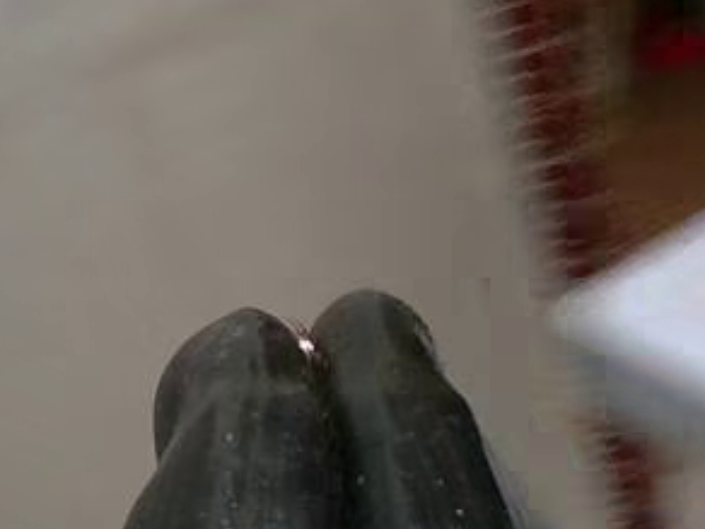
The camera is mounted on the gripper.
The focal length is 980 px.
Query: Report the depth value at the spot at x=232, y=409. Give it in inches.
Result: 2.8 inches
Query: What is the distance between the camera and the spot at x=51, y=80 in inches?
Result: 30.0 inches
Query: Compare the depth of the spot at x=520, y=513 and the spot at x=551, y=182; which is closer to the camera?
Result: the spot at x=520, y=513
